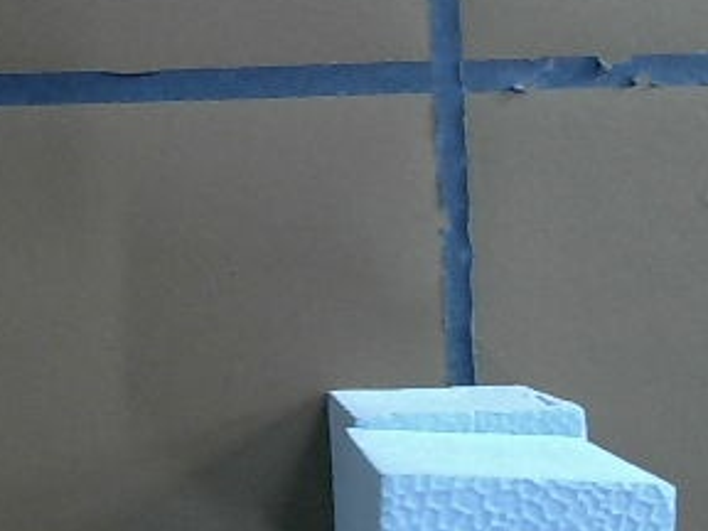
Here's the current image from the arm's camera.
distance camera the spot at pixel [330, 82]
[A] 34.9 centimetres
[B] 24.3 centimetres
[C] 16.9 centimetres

[A] 34.9 centimetres

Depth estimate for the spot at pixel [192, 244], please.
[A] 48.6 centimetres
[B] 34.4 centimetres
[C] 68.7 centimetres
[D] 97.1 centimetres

[B] 34.4 centimetres

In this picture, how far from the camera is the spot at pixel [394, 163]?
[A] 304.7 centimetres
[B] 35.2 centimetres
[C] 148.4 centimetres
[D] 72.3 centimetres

[B] 35.2 centimetres

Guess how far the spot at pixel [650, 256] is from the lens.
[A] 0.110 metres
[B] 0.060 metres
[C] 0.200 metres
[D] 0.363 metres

[D] 0.363 metres

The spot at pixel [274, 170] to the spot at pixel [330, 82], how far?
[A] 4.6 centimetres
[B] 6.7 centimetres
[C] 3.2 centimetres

[C] 3.2 centimetres

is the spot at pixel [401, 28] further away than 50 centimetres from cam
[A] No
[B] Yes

[A] No

